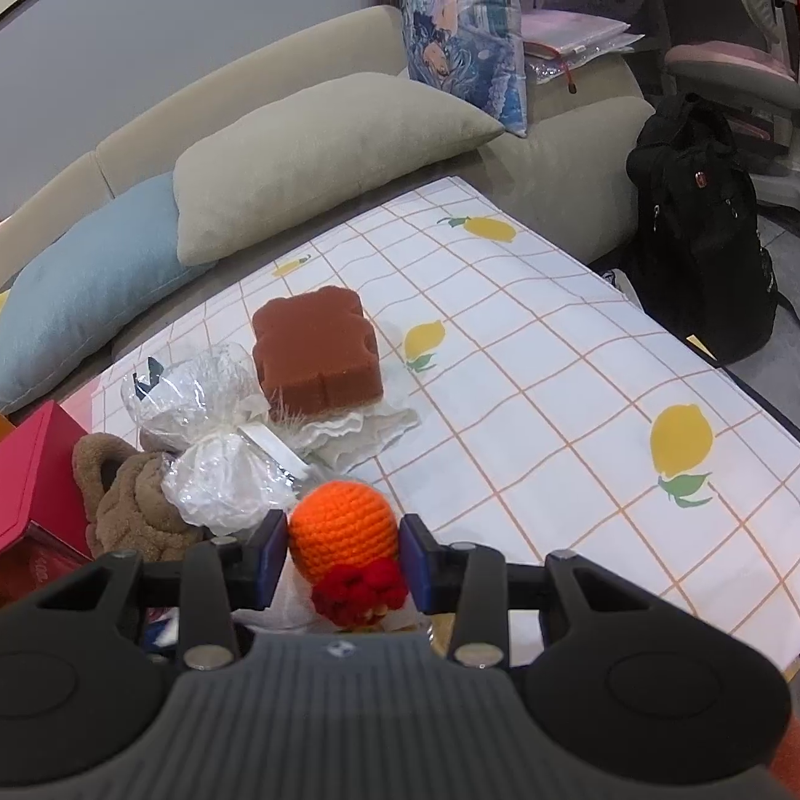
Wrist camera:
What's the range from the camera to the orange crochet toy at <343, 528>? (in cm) Estimated at 13.4 centimeters.
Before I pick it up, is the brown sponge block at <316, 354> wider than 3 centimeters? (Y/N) Y
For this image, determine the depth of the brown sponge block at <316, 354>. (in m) I'd estimate 0.262 meters.
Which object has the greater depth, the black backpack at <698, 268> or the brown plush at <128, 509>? The black backpack is further away.
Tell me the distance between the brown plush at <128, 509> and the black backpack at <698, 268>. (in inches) Approximately 29.2 inches.
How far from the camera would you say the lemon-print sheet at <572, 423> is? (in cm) 24.1 centimeters, roughly.
